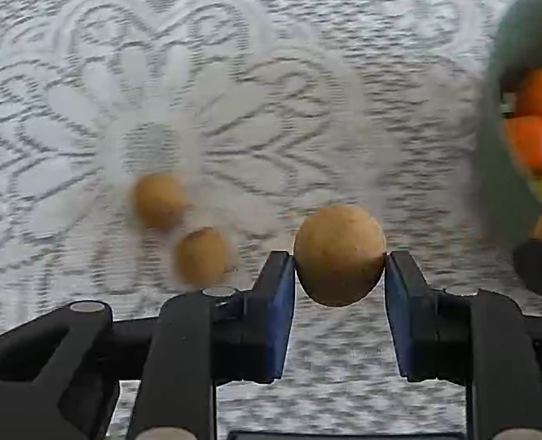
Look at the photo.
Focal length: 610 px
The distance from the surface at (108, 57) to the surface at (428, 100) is eight inches.
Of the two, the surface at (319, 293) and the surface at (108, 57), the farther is the surface at (108, 57).
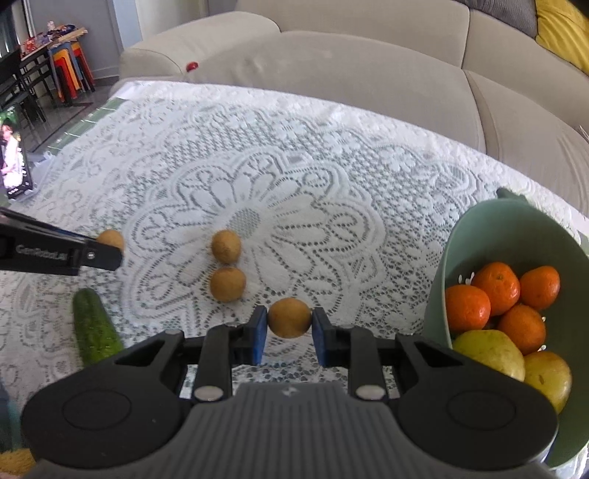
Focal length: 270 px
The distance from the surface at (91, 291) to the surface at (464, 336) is eleven inches.
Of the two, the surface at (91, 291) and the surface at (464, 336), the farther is the surface at (91, 291).
